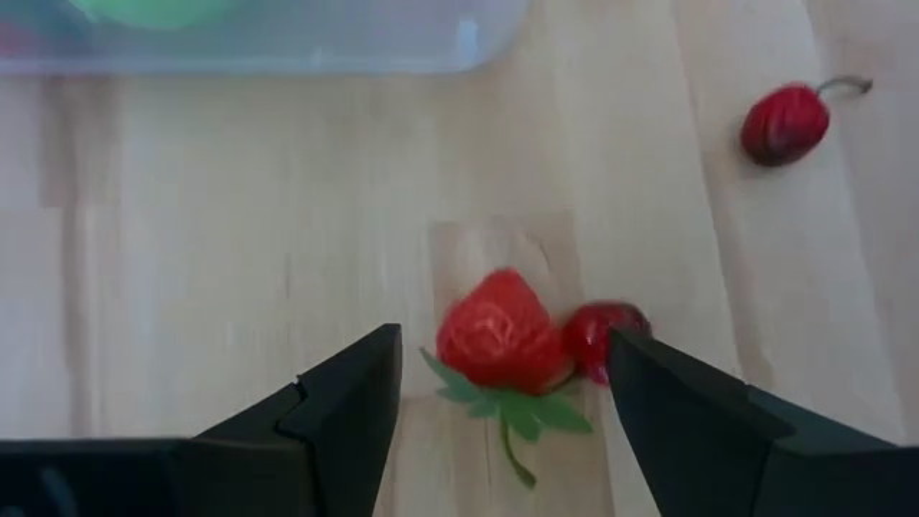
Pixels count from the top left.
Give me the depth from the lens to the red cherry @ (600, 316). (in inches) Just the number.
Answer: 4.8
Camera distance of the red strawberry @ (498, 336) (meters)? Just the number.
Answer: 0.107
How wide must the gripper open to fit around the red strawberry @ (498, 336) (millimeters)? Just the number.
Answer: 31
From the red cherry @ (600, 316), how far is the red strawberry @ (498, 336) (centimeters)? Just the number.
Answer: 3.1
